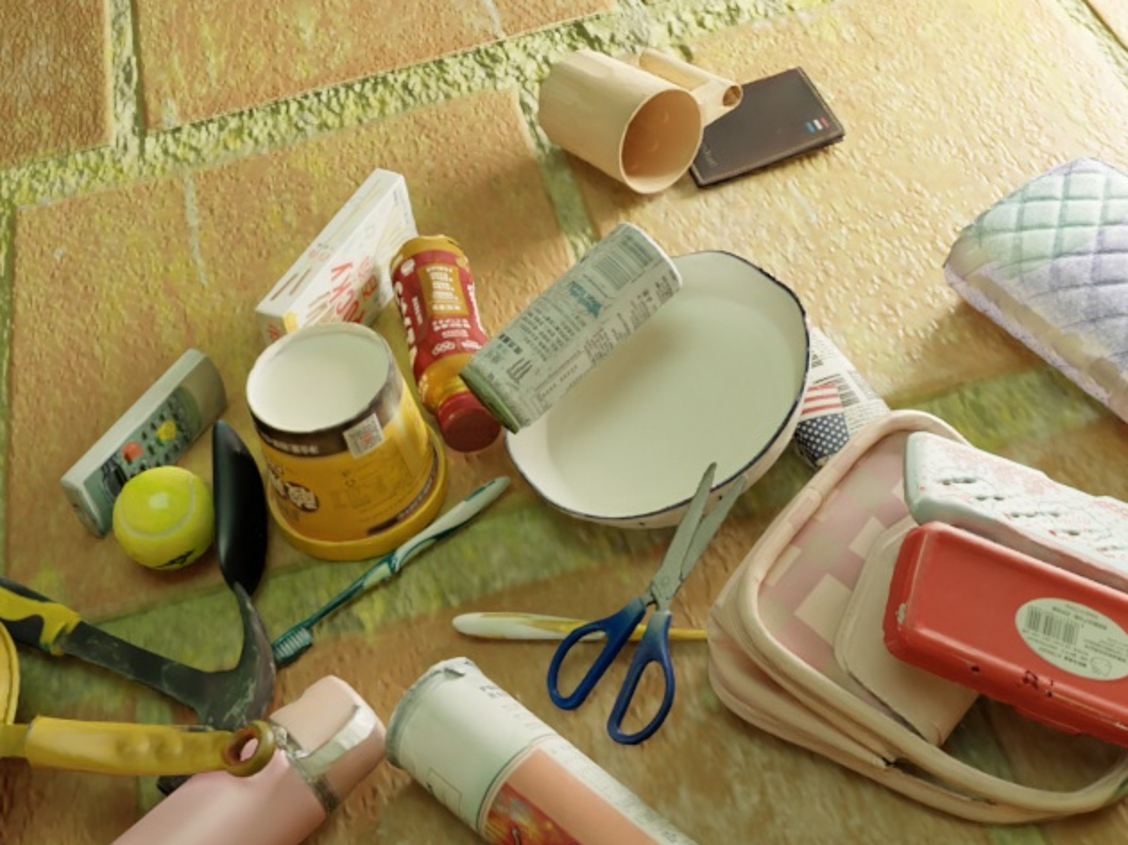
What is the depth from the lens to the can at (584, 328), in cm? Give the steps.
Opposite edges: (485, 405), (660, 246)
Physical size across the line of sight ≈ 15.0 cm
Apparent size = √((660 - 485)² + (405 - 246)²) = 236 px
Focal length ≈ 1640 px
Depth = focal length × physical size / apparent size = 1640 × 15.0 / 236 = 104.2 cm
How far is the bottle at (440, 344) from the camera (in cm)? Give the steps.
Opposite edges: (423, 235), (471, 453)
Physical size across the line of sight ≈ 15.3 cm
Apparent size = √((471 - 423)² + (453 - 235)²) = 223 px
Depth = focal length × physical size / apparent size = 1640 × 15.3 / 223 = 112.5 cm
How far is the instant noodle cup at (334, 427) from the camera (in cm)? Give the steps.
Opposite edges: (346, 323), (346, 561)
Physical size across the line of sight ≈ 15.1 cm
Apparent size = 561 - 323 = 238 px
Depth = focal length × physical size / apparent size = 1640 × 15.1 / 238 = 104.1 cm
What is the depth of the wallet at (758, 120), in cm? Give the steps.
Opposite edges: (690, 174), (839, 121)
Physical size across the line of sight ≈ 12.3 cm
Apparent size = √((839 - 690)² + (174 - 121)²) = 158 px
Depth = focal length × physical size / apparent size = 1640 × 12.3 / 158 = 127.7 cm
